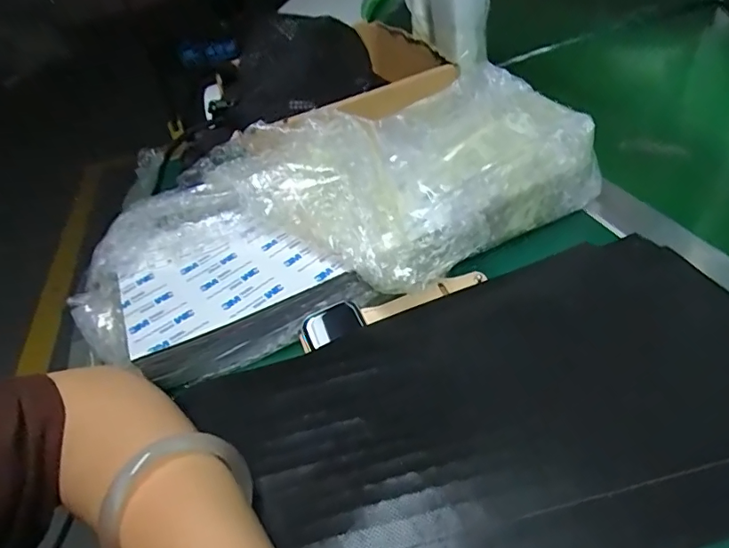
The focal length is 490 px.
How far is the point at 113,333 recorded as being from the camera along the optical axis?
33.4cm

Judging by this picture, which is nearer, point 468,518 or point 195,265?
point 468,518

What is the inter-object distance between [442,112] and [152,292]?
0.263 m

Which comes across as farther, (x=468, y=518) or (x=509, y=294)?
(x=509, y=294)

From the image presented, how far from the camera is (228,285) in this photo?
12.93 inches

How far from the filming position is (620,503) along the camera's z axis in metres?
0.217

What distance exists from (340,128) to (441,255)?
0.457ft

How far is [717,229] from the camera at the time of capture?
892mm

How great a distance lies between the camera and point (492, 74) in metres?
0.417

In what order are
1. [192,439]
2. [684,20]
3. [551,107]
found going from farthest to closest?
[684,20], [551,107], [192,439]

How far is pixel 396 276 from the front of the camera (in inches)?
11.84

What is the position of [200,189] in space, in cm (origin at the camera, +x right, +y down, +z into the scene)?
(-12.2, -6.2, 36.8)

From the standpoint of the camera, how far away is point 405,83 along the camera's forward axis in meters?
0.416

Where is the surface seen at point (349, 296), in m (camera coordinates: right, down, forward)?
(-0.010, 0.015, 0.329)

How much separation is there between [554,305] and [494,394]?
0.071 meters

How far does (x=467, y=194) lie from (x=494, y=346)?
0.324 feet

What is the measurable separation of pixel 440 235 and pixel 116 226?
0.242m

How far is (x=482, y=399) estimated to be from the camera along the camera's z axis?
296 millimetres

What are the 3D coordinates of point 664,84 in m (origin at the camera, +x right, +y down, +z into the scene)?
(0.523, -0.331, 0.862)

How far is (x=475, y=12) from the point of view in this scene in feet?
1.635

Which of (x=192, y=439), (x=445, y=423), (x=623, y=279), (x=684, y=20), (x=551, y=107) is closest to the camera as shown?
(x=192, y=439)

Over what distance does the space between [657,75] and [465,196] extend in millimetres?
760

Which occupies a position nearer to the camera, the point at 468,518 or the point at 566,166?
the point at 468,518
